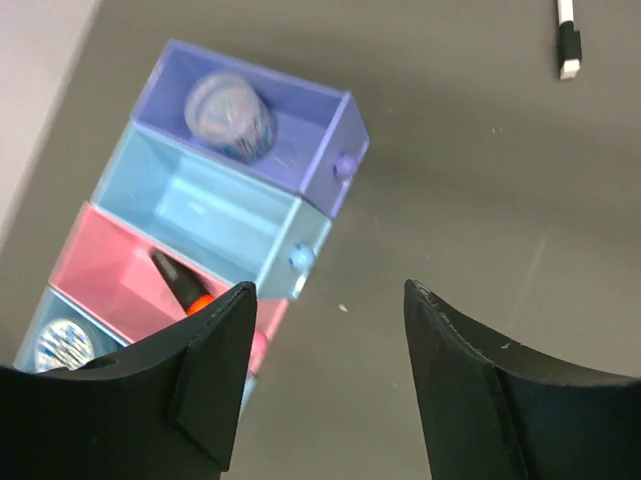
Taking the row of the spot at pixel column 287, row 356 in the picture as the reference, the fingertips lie above it.
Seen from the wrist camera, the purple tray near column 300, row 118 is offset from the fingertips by 1.0 inches left.
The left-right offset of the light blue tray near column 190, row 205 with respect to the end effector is 5.1 inches left.
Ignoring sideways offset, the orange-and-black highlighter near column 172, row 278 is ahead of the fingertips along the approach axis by 4.4 inches.
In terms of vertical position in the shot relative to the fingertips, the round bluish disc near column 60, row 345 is further down.
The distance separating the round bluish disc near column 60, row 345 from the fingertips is 10.4 inches.
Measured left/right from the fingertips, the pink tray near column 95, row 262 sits 8.1 inches left.
